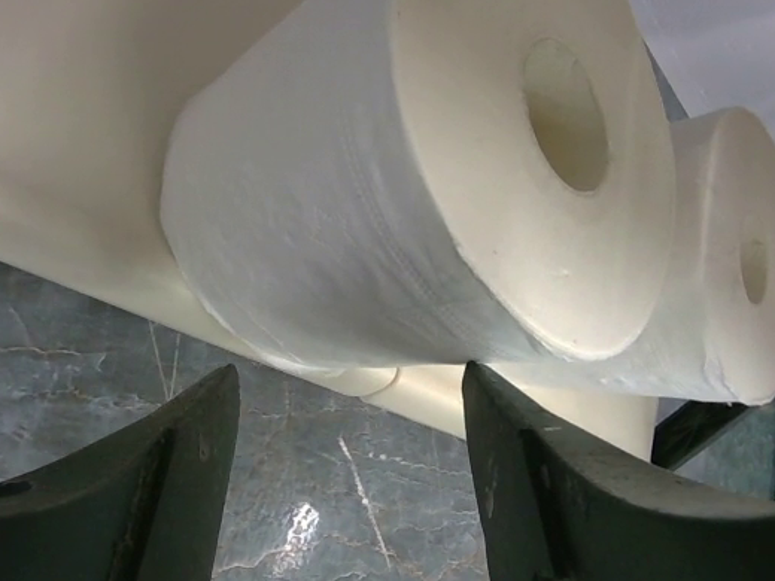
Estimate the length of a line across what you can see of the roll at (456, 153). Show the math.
Physical span ≈ 14.3 cm
Opposite edges: (165, 164), (669, 146)
Span in the image = √((669 − 165)² + (164 − 146)²) = 504 px
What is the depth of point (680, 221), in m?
0.180
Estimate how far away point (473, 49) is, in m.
0.112
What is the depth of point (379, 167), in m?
0.106
